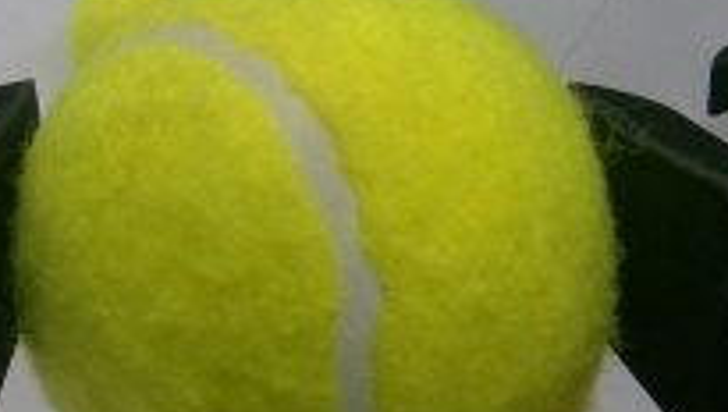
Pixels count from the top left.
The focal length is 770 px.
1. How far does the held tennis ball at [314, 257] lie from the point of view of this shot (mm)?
70
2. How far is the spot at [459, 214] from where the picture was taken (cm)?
7.2
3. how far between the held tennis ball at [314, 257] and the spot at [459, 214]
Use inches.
0.5
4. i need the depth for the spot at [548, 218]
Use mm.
77
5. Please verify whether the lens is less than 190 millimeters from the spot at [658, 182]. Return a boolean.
True
